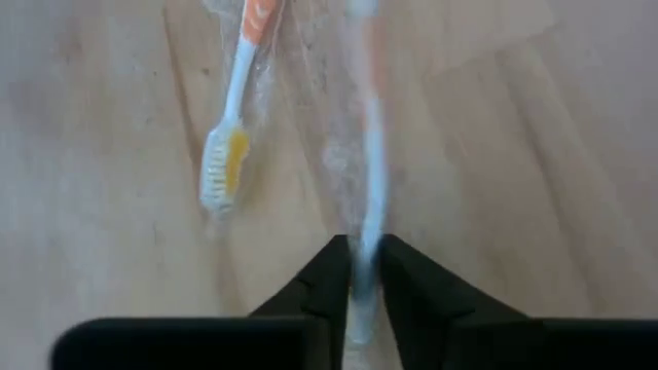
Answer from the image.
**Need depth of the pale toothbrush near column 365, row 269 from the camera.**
10.1 cm

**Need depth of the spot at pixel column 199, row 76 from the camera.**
12.6 cm

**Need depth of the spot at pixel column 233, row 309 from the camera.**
11.6 cm

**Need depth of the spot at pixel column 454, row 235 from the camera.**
9.7 cm

